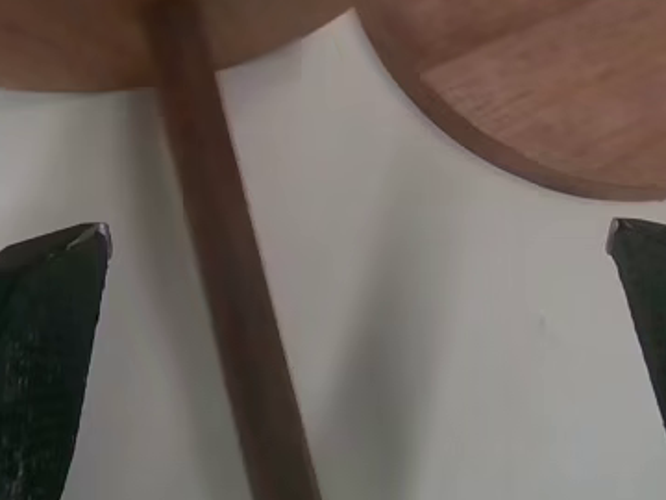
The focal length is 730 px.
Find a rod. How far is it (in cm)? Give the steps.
Location: (234, 325)
Endpoints: (211, 320), (272, 305)
Span in pixels = √((272 − 211)² + (320 − 305)²) = 63 px
True span ≈ 1.1 cm
Distance from the camera = focal length × true span ÷ span in pixels = 730 × 1.1 ÷ 63 = 12.7 cm
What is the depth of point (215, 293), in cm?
13.0
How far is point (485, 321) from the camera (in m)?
0.17
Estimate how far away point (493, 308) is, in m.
0.17
